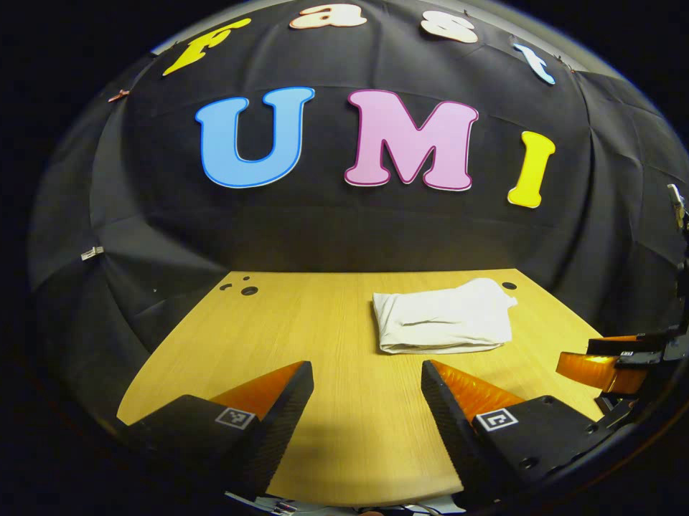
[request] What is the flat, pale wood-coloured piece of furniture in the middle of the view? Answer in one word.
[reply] Table
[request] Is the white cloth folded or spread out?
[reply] Folded up.
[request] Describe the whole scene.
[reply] A white fabric item lies on a light wood surface in front of a black curtain or cloth backdrop. Large colourful letters on the backdrop read "Fast UMI". Black gripper fingers with orange parts and square printed markers reach in from the bottom of the view.
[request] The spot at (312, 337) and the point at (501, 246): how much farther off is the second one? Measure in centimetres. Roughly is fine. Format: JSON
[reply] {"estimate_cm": 20}
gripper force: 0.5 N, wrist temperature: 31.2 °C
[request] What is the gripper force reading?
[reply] The gripper force reading is 0.5 N.
